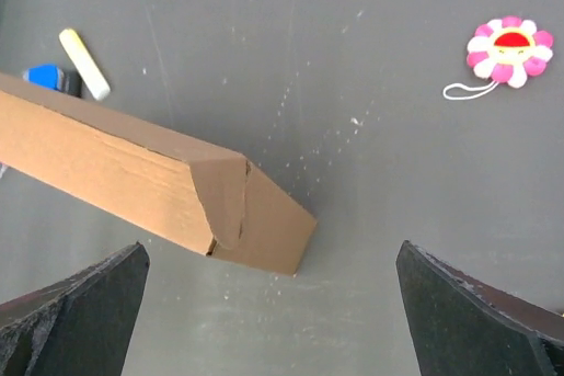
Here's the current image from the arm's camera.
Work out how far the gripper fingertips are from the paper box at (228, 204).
94 millimetres
